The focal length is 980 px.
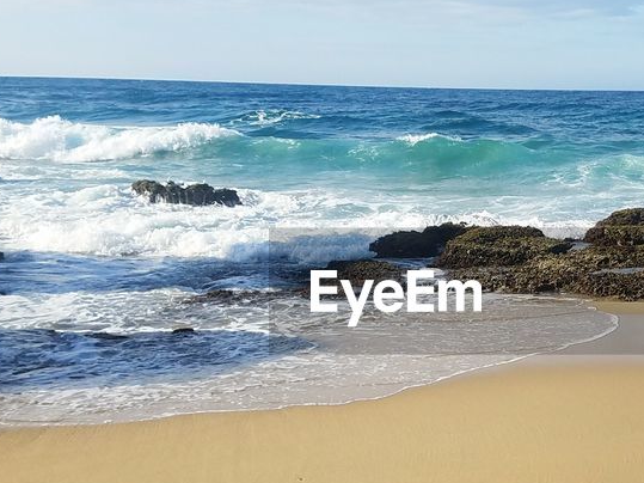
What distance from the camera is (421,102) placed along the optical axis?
56.4 m

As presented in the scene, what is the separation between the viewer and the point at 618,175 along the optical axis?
24.1 m

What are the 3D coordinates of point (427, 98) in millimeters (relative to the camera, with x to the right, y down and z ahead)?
(6678, -8974, 62077)

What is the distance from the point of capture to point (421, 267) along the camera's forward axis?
40.3 ft

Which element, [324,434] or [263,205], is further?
[263,205]

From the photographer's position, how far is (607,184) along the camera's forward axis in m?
22.4

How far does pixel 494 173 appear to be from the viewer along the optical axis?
84.2 feet

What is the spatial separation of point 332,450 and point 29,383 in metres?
3.01

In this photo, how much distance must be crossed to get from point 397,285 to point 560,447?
19.4ft

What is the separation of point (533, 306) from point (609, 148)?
21.2m

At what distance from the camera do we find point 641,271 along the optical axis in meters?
10.7

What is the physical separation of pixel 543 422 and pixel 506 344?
2443mm

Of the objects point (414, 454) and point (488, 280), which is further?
point (488, 280)

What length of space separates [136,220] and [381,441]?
37.7 feet

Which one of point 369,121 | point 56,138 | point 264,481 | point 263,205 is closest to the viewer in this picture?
point 264,481

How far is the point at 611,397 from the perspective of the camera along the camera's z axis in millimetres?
6245

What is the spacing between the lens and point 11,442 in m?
6.23

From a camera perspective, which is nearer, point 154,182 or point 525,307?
point 525,307

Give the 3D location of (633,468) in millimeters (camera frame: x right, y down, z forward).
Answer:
(1603, 1172, 4849)

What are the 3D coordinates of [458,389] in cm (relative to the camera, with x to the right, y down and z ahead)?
(95, 104, 681)

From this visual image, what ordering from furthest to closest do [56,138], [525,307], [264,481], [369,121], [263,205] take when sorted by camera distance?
[369,121], [56,138], [263,205], [525,307], [264,481]

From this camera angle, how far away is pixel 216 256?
14.0m

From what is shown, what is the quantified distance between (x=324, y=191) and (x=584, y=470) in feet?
57.5
